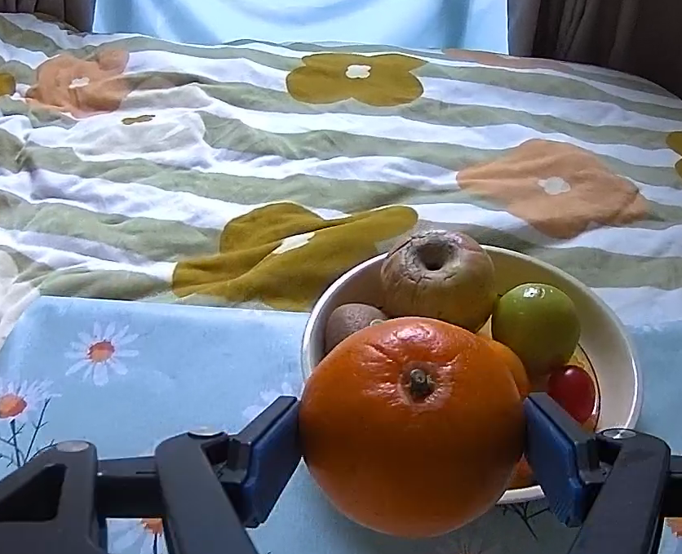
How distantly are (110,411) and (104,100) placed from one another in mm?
910

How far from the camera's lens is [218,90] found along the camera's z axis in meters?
1.070

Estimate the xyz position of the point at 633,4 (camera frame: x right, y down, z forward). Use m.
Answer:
(0.704, -0.677, 1.263)

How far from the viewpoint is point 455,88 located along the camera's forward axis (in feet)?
3.588

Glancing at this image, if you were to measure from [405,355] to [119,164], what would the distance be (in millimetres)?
884

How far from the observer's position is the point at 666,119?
3.589ft

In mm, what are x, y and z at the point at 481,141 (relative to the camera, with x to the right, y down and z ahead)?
(230, -224, 970)

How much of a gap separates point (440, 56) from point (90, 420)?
3.670 feet

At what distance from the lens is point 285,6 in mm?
1484

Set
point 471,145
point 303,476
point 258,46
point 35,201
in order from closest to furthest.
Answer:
point 303,476 → point 35,201 → point 471,145 → point 258,46

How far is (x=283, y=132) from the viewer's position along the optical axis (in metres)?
0.975

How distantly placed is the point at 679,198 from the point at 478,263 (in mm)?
680

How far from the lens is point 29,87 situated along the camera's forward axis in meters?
1.114

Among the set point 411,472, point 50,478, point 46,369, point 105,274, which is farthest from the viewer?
point 105,274

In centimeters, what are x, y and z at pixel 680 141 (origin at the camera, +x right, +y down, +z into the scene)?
(64.3, -26.1, 101.0)

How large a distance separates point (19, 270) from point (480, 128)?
0.757m

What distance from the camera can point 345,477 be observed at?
126 millimetres

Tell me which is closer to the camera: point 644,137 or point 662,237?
point 662,237

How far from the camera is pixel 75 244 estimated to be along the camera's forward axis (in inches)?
30.52

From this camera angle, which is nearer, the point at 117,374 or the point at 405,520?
the point at 405,520

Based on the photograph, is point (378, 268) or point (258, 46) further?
point (258, 46)

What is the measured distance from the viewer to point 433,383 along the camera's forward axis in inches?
4.96

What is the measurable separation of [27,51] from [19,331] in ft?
3.678
